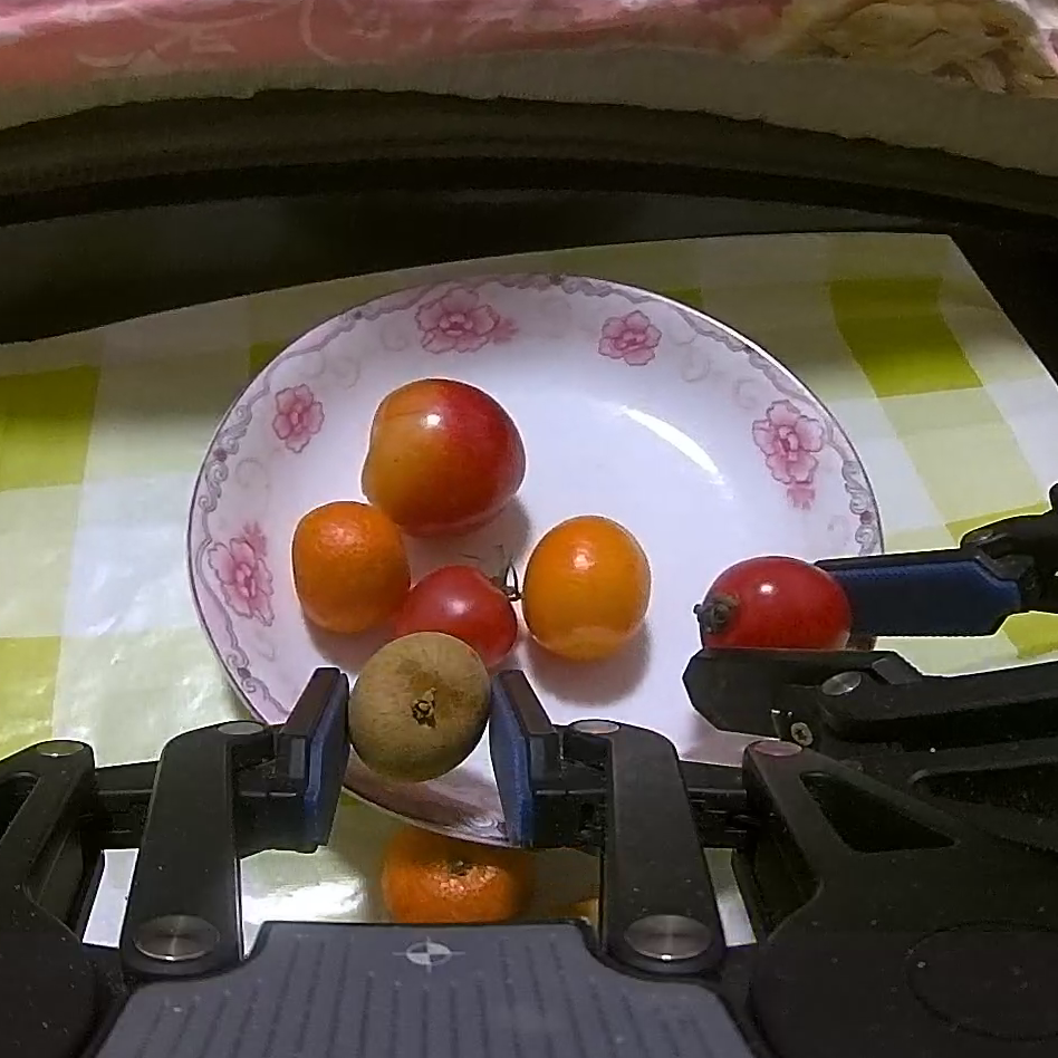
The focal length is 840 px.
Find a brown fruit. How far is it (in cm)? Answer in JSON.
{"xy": [420, 693], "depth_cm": 13.9}
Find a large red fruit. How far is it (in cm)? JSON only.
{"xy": [444, 452], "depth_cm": 21.1}
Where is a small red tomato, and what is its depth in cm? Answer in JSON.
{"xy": [779, 603], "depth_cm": 16.1}
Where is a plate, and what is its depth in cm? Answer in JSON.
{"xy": [655, 416], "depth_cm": 25.8}
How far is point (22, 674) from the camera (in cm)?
21.1
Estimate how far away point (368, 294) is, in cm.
29.3
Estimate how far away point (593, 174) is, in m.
0.281
